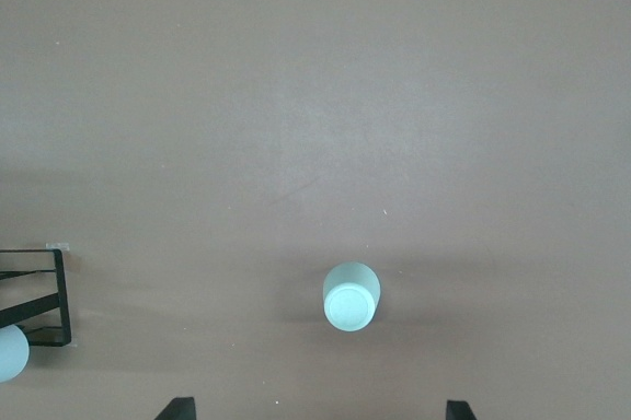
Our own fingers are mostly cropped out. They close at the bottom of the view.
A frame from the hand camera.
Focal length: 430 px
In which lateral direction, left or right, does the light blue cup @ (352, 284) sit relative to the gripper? Right.
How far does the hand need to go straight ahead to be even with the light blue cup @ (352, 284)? 0.306 meters.
